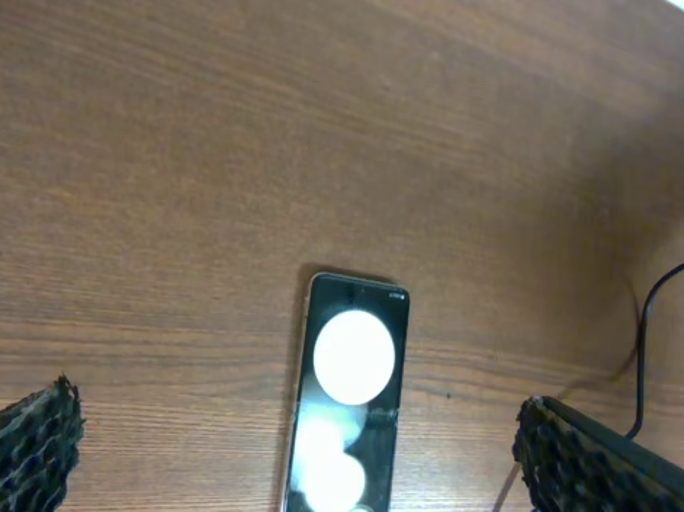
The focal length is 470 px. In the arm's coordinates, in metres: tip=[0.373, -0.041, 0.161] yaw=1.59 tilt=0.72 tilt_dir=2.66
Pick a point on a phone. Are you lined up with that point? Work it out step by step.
Phone: pixel (347, 398)
Where the gripper would land if lowered straight down: (181, 361)
Offset right in the image ≈ 0.097 m
Offset up in the image ≈ -0.024 m
Image right, in the arm's axes = (cos(yaw), sin(yaw)) = (cos(1.59), sin(1.59)) = (-0.019, 1.000)
Image up, in the arm's axes = (-sin(yaw), cos(yaw)) = (-1.000, -0.019)
Move = offset right × image right + offset up × image up = 0.097 × (-0.019, 1.000) + (-0.024) × (-1.000, -0.019) = (0.022, 0.097) m
New position = tip + move = (0.373, -0.041) + (0.022, 0.097) = (0.395, 0.056) m
Length of the move = √(0.022² + 0.097²) = 0.099 m
Lined up (within 0.02 m)? 0.099 ≥ 0.02, so no
